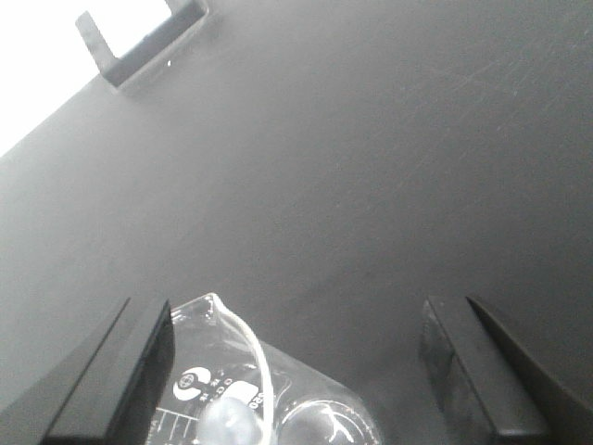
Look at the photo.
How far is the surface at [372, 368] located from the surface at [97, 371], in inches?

Around 6.1 in, point to point.

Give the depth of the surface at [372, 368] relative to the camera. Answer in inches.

That's 8.4 in.

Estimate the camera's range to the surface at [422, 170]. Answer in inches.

I'd say 10.0 in.

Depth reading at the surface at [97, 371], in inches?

About 3.2 in.

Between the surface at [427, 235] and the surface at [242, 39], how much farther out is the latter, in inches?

Depth difference is 8.5 in.

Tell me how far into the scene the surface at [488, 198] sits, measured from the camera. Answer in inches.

Depth: 8.9 in.

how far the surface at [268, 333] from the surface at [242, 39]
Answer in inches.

Around 12.1 in.

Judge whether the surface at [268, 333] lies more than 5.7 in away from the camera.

Yes.

